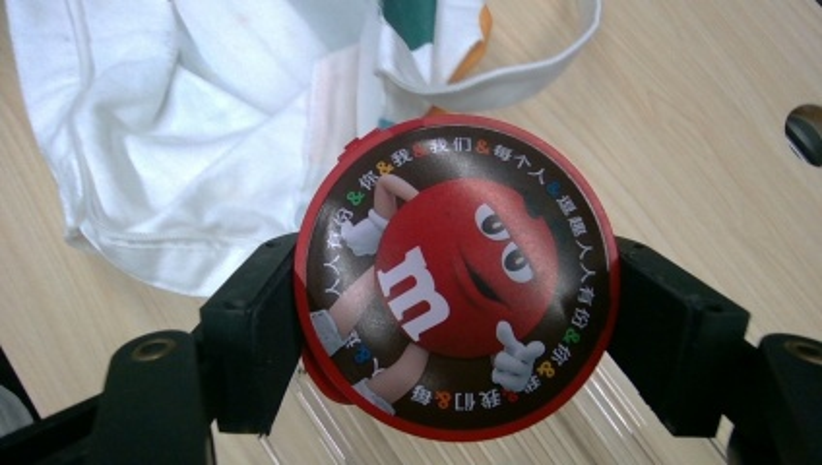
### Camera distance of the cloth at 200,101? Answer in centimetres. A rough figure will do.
About 24 cm from the camera.

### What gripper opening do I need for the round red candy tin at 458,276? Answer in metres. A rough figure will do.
Something like 0.06 m.

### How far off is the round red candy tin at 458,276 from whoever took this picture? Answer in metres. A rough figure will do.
The round red candy tin at 458,276 sits about 0.08 m away.

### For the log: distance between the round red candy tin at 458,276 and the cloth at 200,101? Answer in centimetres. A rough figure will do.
Just about 23 cm.

